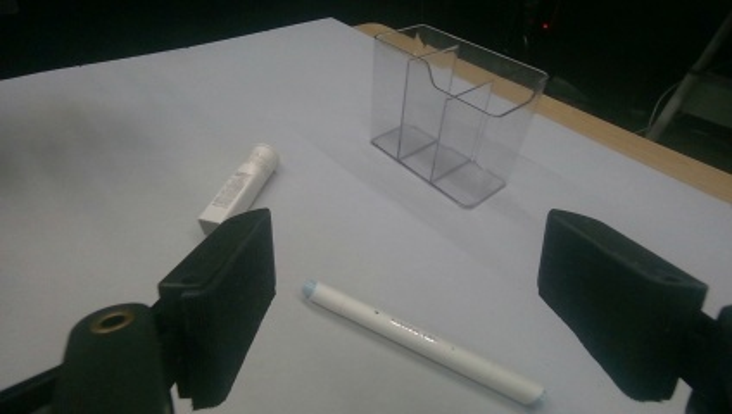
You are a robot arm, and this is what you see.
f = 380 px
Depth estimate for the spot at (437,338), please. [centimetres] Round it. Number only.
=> 21
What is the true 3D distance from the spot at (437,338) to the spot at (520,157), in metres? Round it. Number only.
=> 0.23
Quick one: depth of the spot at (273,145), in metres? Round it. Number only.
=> 0.36
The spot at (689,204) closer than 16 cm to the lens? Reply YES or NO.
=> NO
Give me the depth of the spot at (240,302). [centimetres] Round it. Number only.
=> 7
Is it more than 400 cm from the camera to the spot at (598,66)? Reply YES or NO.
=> NO
